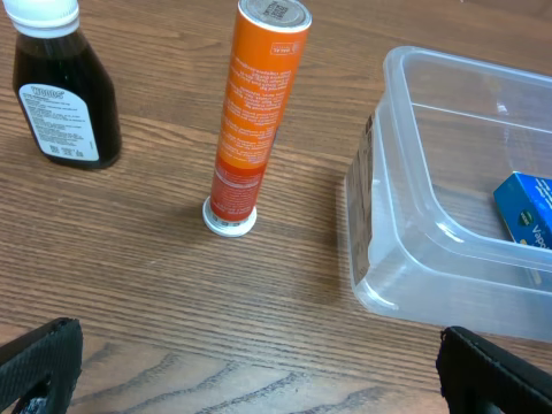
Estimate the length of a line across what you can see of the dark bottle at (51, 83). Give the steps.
Actual size ≈ 4.7 cm
Endpoints: (14, 89), (108, 76)
Size in the image = sqrt((108 - 14)^2 + (89 - 76)^2) = 95 px
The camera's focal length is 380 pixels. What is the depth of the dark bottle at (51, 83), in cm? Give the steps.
Distance from the camera = focal length * actual size / size in the image = 380 * 4.7 / 95 = 18.8 cm
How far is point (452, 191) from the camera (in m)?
0.29
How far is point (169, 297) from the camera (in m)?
0.21
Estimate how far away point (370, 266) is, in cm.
19.4
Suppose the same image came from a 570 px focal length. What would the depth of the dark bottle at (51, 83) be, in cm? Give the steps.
Distance from the camera = focal length * actual size / size in the image = 570 * 4.7 / 95 = 28.2 cm
